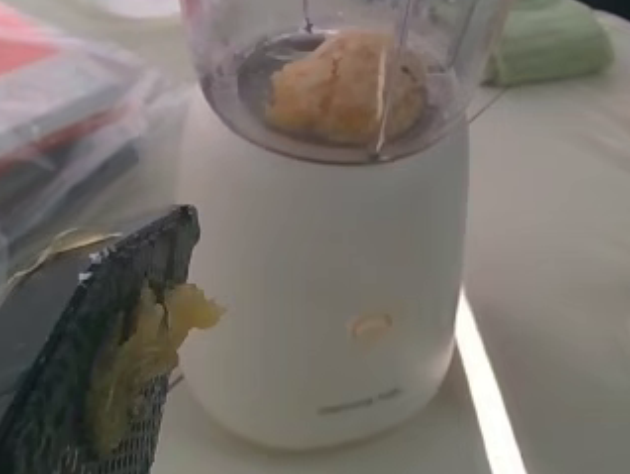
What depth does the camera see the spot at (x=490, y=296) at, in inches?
17.0
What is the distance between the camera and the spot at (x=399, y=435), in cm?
36.9
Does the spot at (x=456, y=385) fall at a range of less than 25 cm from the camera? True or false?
false
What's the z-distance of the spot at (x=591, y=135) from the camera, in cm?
55.4
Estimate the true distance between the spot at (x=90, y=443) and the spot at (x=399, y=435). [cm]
30.9
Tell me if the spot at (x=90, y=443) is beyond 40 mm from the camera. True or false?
true
